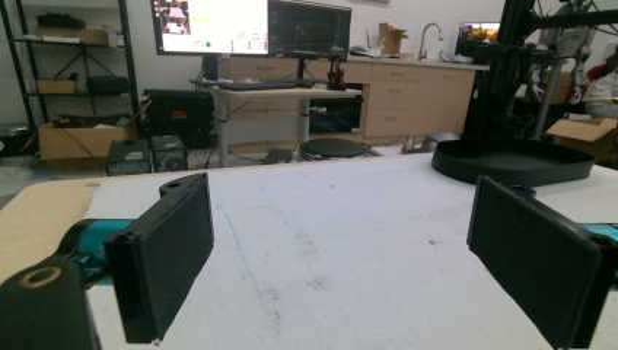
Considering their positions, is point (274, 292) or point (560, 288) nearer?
point (560, 288)

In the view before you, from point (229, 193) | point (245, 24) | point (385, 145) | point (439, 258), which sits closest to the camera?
point (439, 258)

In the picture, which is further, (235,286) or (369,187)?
(369,187)

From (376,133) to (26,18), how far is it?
2.963 m

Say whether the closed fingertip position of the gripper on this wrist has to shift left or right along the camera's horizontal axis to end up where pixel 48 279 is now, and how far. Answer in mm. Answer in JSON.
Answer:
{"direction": "left", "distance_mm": 56}

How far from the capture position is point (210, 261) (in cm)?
25.1

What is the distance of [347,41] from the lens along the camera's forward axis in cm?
199.5

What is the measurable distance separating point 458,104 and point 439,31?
877 millimetres

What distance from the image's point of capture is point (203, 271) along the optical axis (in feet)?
0.785

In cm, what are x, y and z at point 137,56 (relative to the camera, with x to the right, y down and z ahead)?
(-144.0, -99.8, 263.8)

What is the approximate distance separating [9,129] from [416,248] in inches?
122.48

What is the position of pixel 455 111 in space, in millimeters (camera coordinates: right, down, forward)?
(1565, -681, 3379)

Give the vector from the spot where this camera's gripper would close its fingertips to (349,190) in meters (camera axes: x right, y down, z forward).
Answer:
(0.041, 0.012, 0.292)

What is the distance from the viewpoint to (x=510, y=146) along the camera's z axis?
24.66 inches

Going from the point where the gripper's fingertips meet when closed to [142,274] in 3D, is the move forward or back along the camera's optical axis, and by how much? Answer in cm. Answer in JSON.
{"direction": "back", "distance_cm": 5.2}

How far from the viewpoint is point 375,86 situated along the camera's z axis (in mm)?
2956

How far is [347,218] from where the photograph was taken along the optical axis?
0.334 m

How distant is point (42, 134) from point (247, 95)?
156.1cm

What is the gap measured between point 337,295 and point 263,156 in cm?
200.6

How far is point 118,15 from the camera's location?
251.1cm

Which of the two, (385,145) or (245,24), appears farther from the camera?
(385,145)

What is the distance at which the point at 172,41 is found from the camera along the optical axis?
147.6 cm

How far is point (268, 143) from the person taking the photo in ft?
7.206

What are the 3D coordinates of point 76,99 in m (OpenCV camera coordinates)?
(-1.885, -0.609, 2.541)

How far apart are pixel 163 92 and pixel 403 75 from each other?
212.5 cm

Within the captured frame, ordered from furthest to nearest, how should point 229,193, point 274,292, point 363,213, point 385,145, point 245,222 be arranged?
1. point 385,145
2. point 229,193
3. point 363,213
4. point 245,222
5. point 274,292

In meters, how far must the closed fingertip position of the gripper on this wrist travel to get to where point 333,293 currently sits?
0.134
